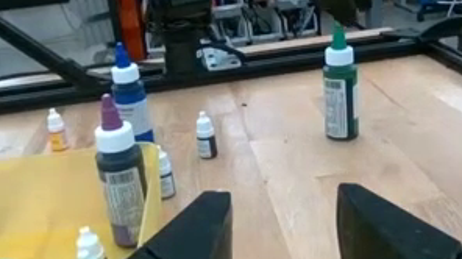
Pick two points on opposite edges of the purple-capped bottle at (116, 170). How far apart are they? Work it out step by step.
True span ≈ 3.3 cm
Edge pixels: (98, 174), (144, 166)
Span in pixels = sqrt((144 - 98)^2 + (174 - 166)^2) = 47 px
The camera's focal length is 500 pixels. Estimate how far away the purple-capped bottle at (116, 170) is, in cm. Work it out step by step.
Depth = focal length * true span / span in pixels = 500 * 3.3 / 47 = 35.1 cm
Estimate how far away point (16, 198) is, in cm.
42.2
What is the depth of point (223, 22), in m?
2.415
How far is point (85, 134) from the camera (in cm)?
61.5
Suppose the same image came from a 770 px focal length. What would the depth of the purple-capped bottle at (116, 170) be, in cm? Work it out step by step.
Depth = focal length * true span / span in pixels = 770 * 3.3 / 47 = 54.1 cm
